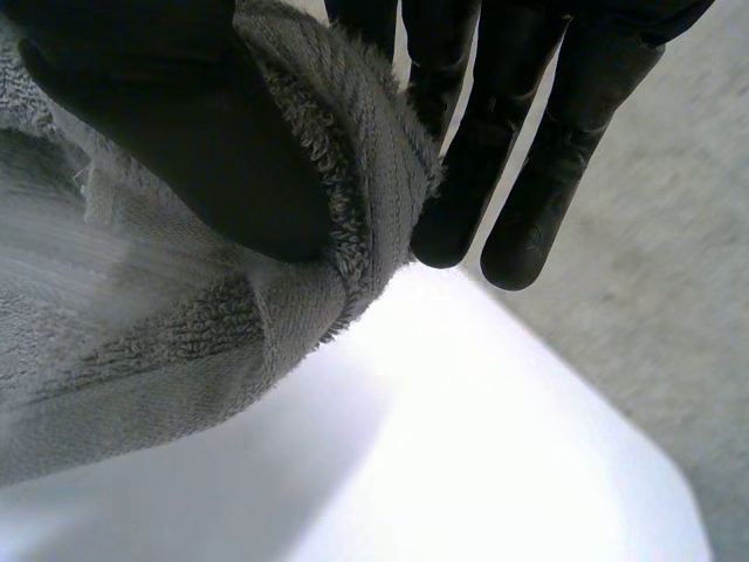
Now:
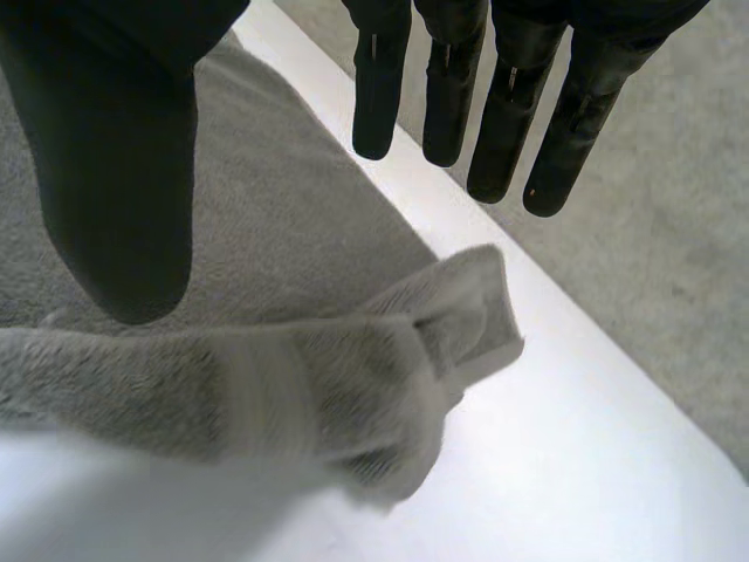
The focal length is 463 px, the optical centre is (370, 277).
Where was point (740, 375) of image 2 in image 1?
[671, 374]
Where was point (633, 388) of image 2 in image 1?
[574, 397]
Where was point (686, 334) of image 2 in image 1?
[619, 338]
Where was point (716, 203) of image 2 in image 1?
[636, 210]
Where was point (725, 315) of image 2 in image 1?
[653, 318]
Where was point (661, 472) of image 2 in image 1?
[604, 483]
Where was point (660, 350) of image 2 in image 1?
[597, 356]
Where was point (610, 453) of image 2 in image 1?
[552, 471]
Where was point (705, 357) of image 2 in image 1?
[638, 360]
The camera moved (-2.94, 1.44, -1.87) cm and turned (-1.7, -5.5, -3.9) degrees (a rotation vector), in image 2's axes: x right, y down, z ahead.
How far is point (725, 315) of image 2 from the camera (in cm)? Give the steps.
Match in image 1: (653, 318)
Lens distortion: small
With the camera's turn undone = (653, 318) rotated by (1.7, 5.5, 3.9) degrees = (714, 328)
Shift in y = 328 − 315 = 13 px
Pixels from centre = 328 − 277 = 51 px
Depth = (focal length × move down − pixels from centre × move ahead) / shift = (463 × 1.44 − 51 × (-1.87)) / 13 = (666.72 − (-95.37)) / 13 = 762.09 / 13 = 58.6 cm
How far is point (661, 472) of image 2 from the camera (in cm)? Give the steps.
Match in image 1: (604, 483)
Lens distortion: small
With the camera's turn undone = (604, 483) rotated by (1.7, 5.5, 3.9) degrees = (644, 495)
Shift in y = 495 − 472 = 23 px
Pixels from centre = 495 − 277 = 218 px
Depth = (focal length × move down − pixels from centre × move ahead) / shift = (463 × 1.44 − 218 × (-1.87)) / 23 = (666.72 − (-407.66)) / 23 = 1074.38 / 23 = 46.7 cm
